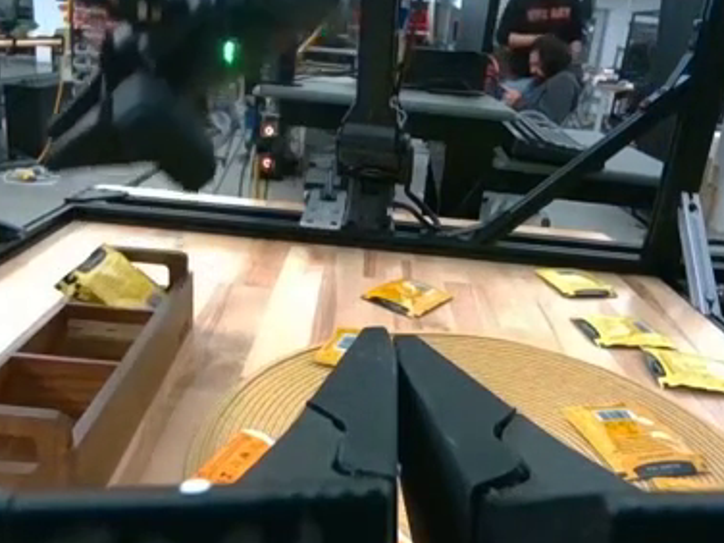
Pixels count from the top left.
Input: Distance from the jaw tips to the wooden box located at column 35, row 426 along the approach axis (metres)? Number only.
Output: 0.157
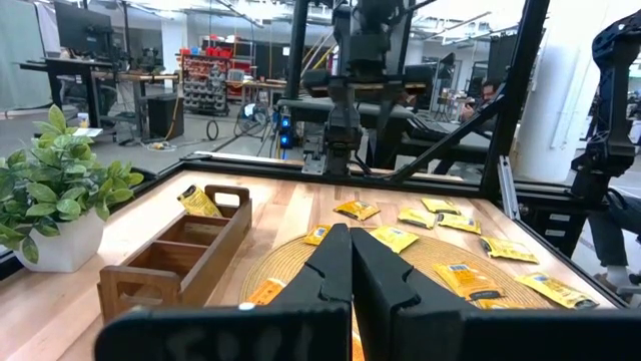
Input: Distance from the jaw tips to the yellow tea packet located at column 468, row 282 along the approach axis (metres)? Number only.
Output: 0.277
